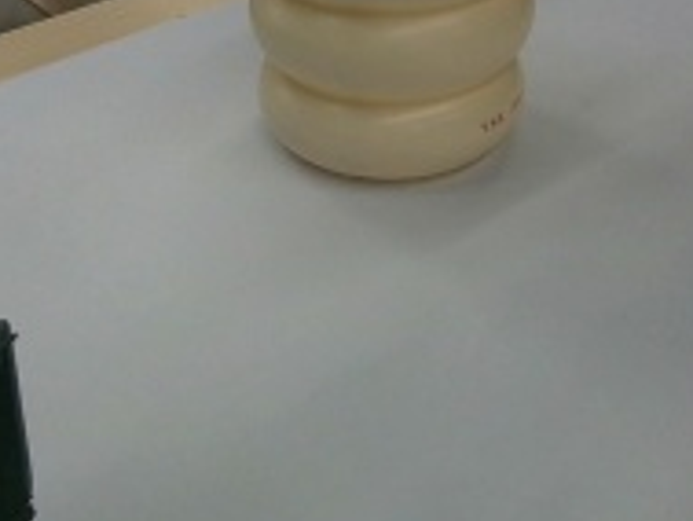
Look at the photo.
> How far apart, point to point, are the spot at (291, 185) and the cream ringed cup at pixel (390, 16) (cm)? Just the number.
7.6
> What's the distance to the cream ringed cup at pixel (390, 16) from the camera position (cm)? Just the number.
25.6
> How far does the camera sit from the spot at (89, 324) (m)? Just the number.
0.249
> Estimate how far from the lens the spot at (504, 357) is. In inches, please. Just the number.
9.3
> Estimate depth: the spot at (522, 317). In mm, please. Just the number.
249
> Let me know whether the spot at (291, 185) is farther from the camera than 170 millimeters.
Yes
